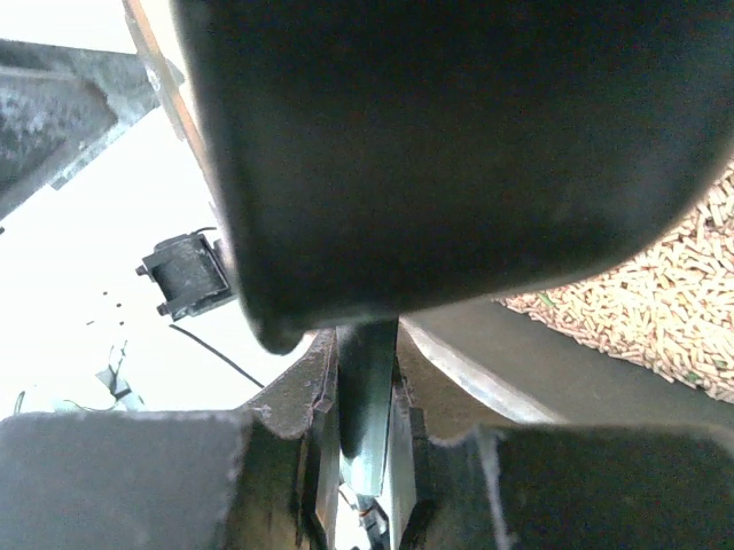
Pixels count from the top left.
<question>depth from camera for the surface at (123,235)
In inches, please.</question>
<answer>About 29.8 inches from the camera.</answer>
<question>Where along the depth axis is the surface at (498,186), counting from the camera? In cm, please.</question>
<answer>The camera is 5.8 centimeters from the surface at (498,186).</answer>
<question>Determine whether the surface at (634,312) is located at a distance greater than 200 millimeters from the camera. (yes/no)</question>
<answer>No</answer>
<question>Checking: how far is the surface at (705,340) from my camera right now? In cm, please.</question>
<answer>Looks like 12.4 centimeters.</answer>
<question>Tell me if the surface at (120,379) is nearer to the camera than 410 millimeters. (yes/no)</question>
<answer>No</answer>
